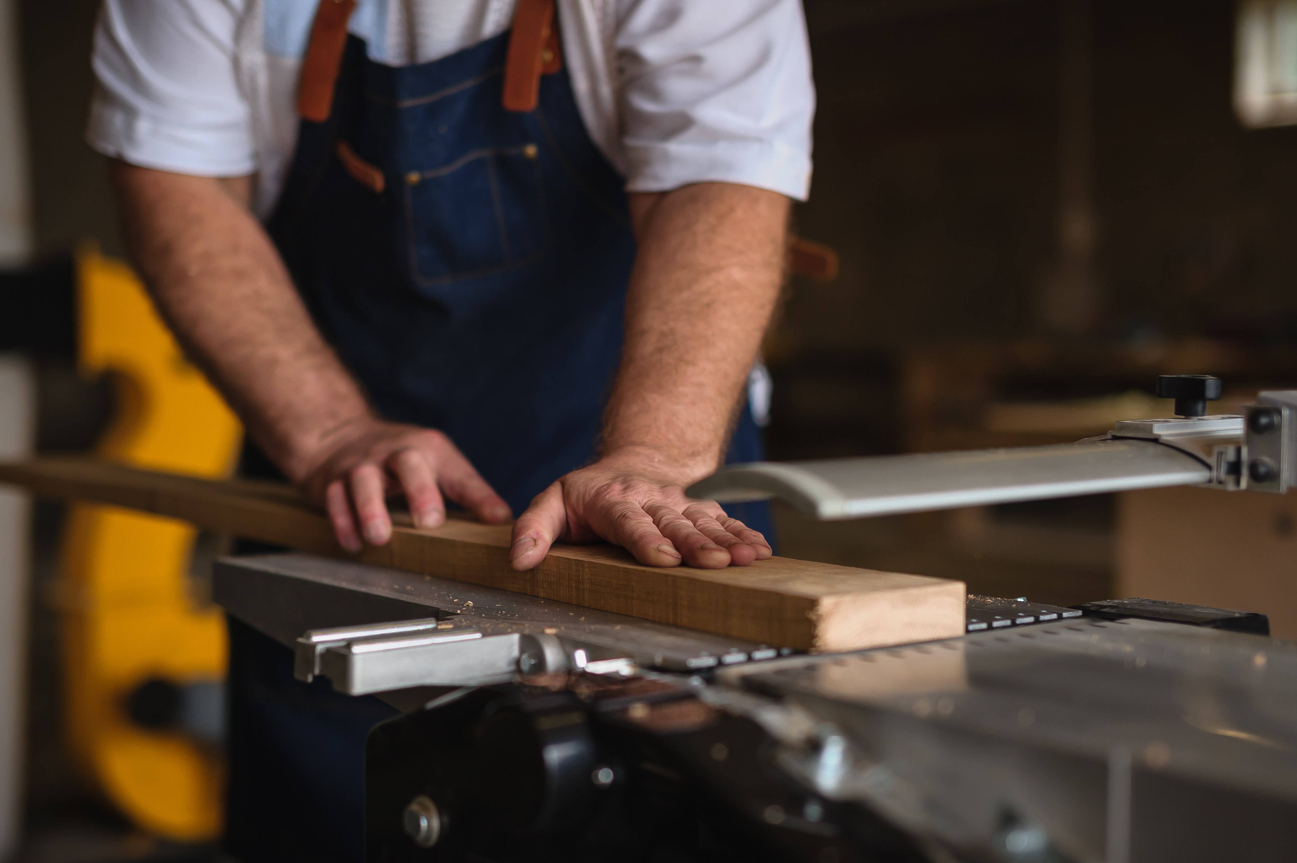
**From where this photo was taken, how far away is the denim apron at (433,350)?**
129.0 centimetres

